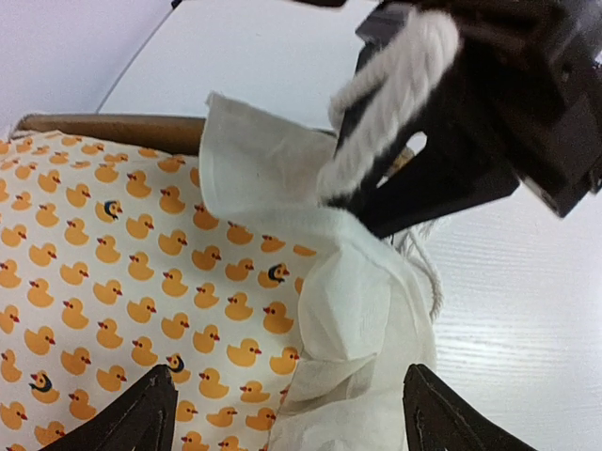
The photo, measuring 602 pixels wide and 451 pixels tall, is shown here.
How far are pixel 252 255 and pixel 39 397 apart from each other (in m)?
0.145

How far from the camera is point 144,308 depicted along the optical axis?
0.543 ft

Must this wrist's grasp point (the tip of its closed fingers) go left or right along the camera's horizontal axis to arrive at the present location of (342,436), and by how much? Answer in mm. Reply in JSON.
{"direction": "right", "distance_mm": 26}

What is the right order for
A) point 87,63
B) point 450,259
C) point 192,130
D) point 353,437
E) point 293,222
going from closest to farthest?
1. point 293,222
2. point 353,437
3. point 192,130
4. point 450,259
5. point 87,63

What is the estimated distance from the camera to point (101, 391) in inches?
5.17

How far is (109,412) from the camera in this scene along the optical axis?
6.0 centimetres

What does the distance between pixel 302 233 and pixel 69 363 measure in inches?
5.42

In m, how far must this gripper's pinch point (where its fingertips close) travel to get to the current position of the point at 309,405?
0.077

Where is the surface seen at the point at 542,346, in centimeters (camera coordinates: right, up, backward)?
(22.9, -11.5, -21.5)

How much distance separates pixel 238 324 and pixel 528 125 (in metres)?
0.163

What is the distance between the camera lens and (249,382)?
160 mm

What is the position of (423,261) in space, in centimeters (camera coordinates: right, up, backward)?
(11.5, -3.6, -26.1)

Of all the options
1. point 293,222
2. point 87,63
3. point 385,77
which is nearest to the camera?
point 385,77

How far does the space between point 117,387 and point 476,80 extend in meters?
0.203

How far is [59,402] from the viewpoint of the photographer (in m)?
0.113

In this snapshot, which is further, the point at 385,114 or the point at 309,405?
the point at 309,405

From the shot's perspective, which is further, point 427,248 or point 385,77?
point 427,248

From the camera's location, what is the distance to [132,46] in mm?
448

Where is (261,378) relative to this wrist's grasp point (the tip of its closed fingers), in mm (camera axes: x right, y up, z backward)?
(-17, -35, -69)

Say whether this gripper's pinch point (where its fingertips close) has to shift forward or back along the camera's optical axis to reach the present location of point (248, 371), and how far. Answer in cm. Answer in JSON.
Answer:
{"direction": "forward", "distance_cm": 6.9}

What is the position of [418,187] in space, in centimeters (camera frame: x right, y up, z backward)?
(4.9, 1.3, -11.7)

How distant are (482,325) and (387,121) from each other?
0.778 feet

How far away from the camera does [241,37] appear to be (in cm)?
42.0

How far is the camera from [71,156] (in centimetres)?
17.5

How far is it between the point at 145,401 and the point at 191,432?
0.317ft

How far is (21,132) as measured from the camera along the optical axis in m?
0.240
